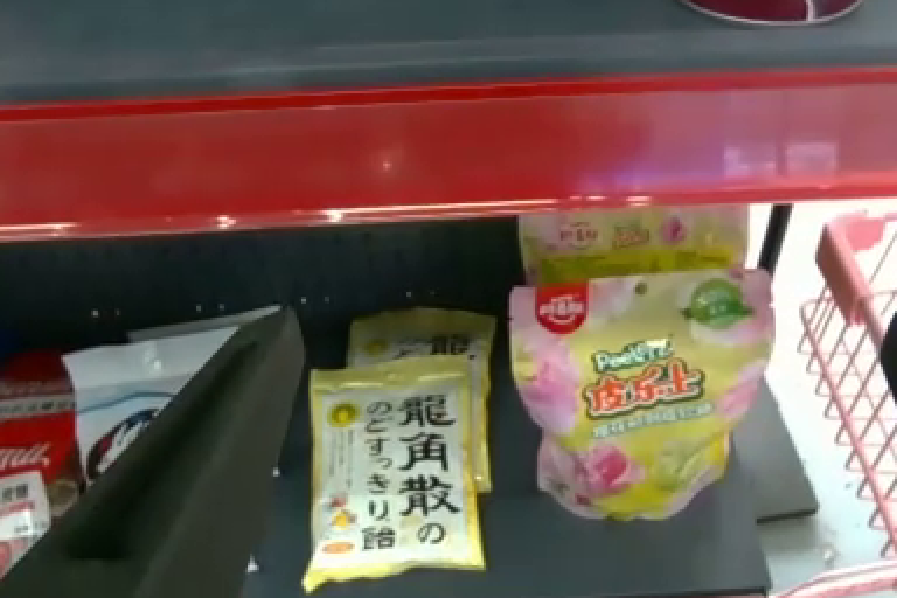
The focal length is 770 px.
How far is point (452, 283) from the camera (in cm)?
69.3
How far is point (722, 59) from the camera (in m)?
0.224
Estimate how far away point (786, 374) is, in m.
1.302
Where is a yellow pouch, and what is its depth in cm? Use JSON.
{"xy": [395, 517], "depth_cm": 56.8}
